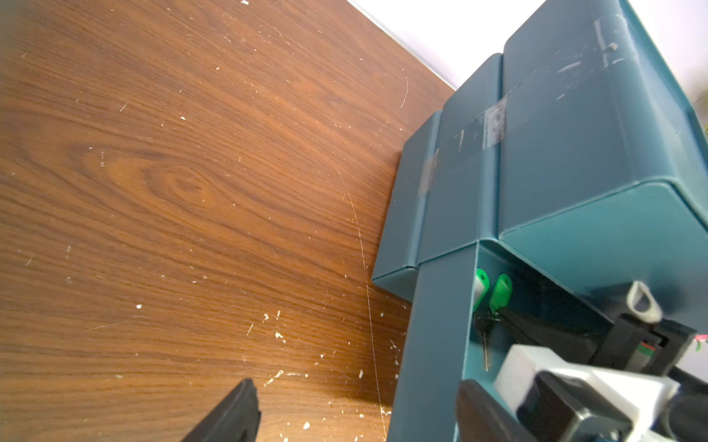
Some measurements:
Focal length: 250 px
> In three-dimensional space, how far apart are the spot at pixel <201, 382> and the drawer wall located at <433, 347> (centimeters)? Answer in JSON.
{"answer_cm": 17.4}
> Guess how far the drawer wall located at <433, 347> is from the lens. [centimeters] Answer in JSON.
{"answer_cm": 16.6}
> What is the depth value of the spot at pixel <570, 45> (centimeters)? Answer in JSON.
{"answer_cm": 19.1}
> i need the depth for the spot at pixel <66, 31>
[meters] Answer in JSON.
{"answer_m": 0.226}
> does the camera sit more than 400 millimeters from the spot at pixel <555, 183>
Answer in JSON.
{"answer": false}
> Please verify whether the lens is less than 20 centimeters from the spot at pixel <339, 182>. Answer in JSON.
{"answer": false}
